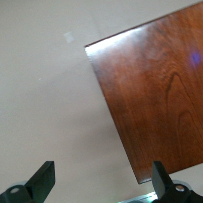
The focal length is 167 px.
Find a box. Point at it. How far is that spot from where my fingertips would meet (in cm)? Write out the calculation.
Where the fingertips would meet: at (103, 164), depth ≈ 16.4 cm
Box: at (164, 96), depth ≈ 35.8 cm
Forward = object depth − fingertip depth = 35.8 − 16.4 = 19.4 cm
Right of the fingertips ≈ 11.9 cm
Down from the fingertips ≈ -7.5 cm
Total distance = √(forward² + right² + down²) = √(19.4² + 11.9² + (-7.5)²) = 24.0 cm
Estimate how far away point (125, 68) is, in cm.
34.4
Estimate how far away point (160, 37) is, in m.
0.333
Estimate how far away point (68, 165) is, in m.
0.624
